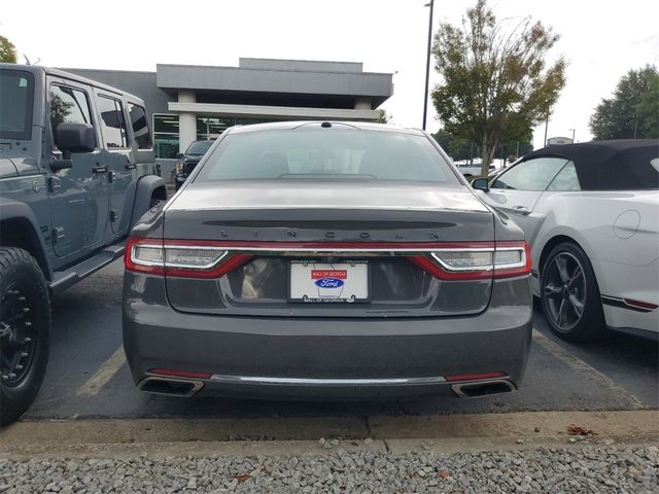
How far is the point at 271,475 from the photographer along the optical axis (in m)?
2.28

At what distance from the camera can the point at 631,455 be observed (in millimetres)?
2477

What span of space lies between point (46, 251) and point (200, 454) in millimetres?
1885

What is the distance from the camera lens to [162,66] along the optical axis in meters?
26.7

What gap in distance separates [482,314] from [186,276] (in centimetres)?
129

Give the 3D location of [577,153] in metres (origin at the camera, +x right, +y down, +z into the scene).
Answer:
(2.06, -0.78, 4.37)

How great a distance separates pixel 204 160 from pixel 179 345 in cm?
136

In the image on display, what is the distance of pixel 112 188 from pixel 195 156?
37.3ft

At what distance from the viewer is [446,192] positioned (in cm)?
268

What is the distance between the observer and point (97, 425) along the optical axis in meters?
2.76

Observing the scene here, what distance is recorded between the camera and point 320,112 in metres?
27.4

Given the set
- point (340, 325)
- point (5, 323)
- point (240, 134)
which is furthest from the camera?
point (240, 134)

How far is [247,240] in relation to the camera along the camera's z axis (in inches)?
86.7

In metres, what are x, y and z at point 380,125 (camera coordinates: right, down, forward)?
(0.36, -0.86, 3.71)

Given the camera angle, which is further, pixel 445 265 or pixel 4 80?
pixel 4 80

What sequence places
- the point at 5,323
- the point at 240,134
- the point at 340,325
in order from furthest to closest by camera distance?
the point at 240,134 > the point at 5,323 > the point at 340,325

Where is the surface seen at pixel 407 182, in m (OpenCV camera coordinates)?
(0.43, -0.36, 2.90)

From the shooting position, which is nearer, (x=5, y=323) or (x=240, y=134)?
(x=5, y=323)

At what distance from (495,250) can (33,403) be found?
2.66 meters

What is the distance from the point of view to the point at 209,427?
2.75 metres

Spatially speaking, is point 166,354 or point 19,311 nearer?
point 166,354

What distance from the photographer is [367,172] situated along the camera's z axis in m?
3.11

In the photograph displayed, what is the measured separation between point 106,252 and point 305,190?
2.82 meters
